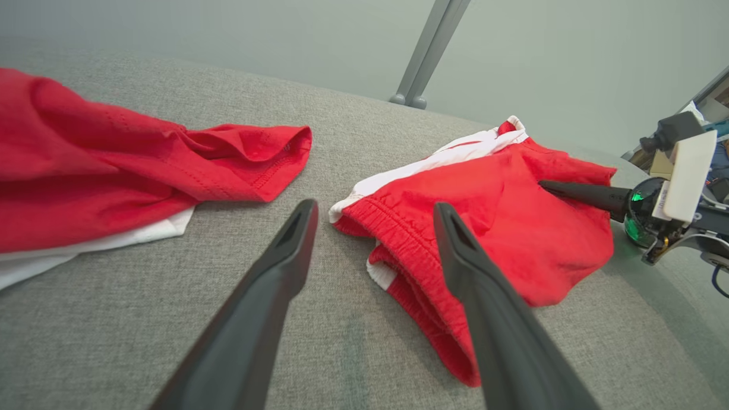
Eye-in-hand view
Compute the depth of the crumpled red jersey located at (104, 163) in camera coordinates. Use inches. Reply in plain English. It's about 4.7 in away.
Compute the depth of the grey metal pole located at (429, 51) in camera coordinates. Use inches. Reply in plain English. It's about 22.3 in away.
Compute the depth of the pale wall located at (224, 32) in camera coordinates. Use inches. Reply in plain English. It's about 17.0 in away.
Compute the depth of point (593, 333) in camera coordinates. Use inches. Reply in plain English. It's about 7.6 in away.
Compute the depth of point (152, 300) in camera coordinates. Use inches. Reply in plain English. It's about 4.9 in away.
